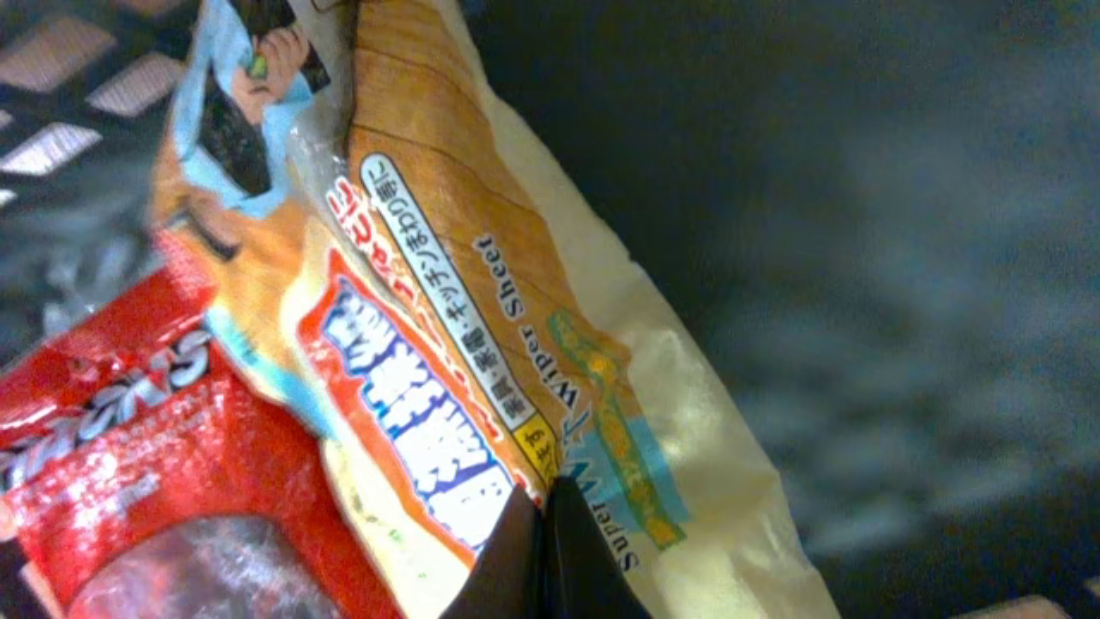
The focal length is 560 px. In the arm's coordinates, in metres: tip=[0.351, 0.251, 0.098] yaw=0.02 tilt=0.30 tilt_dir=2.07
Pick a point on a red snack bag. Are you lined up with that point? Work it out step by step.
Red snack bag: at (169, 514)
Spot straight below the gripper: (587, 368)
Gap right in the picture: about -0.121 m
Gap up in the picture: about -0.040 m
Picture right, in the arm's axes = (cos(yaw), sin(yaw)) = (cos(0.02), sin(0.02)) = (1.000, 0.020)
Picture up, in the arm's axes = (-sin(yaw), cos(yaw)) = (-0.020, 1.000)
Move = gap right * picture right + gap up * picture up = -0.121 * (1.000, 0.020) + (-0.040) * (-0.020, 1.000) = (-0.120, -0.042) m
Target = tip + move = (0.351, 0.251) + (-0.120, -0.042) = (0.231, 0.209) m
Distance to move = sqrt((-0.120)^2 + (-0.042)^2) = 0.127 m
Lined up (within 0.02 m)? 0.127 >= 0.02, so no
